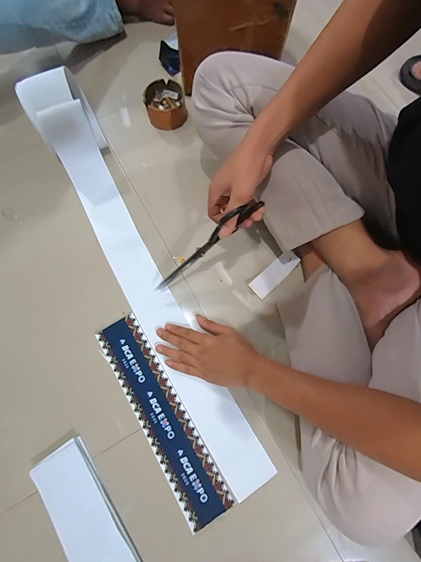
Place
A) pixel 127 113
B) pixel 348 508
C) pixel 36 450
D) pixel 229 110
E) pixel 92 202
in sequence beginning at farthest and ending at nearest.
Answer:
pixel 127 113 > pixel 92 202 > pixel 36 450 > pixel 229 110 > pixel 348 508

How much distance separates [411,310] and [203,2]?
605mm

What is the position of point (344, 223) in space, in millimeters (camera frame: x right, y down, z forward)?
(204, -88, 418)

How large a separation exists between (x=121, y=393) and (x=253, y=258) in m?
0.335

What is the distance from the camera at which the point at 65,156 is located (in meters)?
0.520

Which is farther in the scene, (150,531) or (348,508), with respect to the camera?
(150,531)

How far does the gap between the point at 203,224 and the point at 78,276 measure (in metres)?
0.257

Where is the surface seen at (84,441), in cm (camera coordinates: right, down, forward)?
(-20.4, 25.8, 44.4)

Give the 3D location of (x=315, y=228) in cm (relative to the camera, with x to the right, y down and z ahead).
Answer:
(16.2, -8.1, 42.4)

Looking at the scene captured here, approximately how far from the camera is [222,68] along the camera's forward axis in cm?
39.6

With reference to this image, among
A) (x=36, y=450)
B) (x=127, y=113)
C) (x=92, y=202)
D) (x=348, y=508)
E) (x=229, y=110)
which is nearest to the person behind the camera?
(x=348, y=508)

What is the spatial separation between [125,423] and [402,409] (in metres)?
0.396

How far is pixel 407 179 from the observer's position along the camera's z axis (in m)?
0.354

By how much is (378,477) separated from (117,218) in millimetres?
557

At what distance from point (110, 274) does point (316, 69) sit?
44.0cm

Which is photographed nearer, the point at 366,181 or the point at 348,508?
the point at 348,508

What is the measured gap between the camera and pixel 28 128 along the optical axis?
57.7 cm

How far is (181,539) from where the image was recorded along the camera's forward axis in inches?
16.38

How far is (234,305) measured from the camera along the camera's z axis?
0.499m

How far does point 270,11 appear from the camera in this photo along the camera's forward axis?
0.475 m

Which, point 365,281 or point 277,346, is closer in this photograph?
point 365,281

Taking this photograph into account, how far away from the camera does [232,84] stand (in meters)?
0.390

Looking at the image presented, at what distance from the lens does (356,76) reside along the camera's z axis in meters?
0.337
